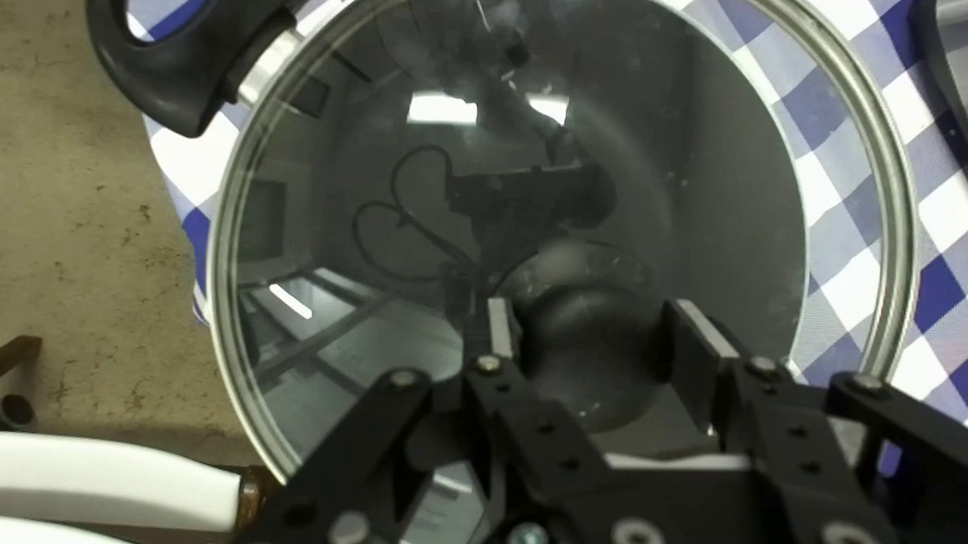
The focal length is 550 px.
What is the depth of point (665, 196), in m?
0.19
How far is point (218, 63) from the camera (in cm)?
19.6
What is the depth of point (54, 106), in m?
0.93
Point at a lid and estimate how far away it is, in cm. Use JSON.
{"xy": [509, 148], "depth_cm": 18.6}
